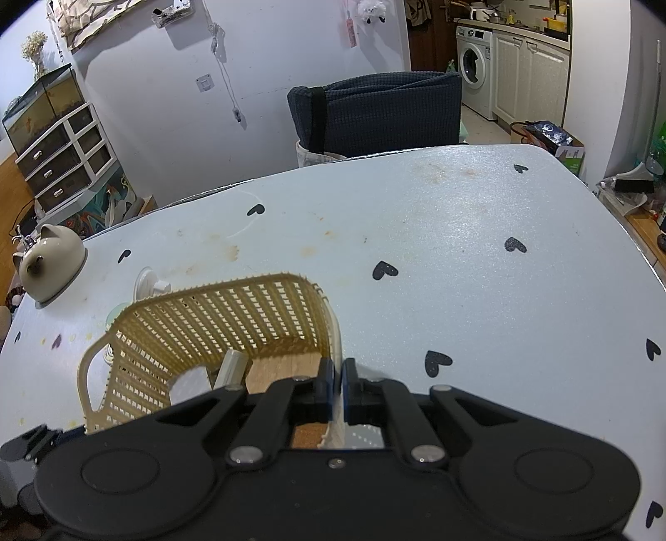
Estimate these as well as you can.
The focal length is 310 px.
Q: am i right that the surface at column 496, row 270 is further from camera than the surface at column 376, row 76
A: No
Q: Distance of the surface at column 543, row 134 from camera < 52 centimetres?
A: No
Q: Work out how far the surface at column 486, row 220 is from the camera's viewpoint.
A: Approximately 34.9 centimetres
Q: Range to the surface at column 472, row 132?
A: Approximately 197.4 centimetres
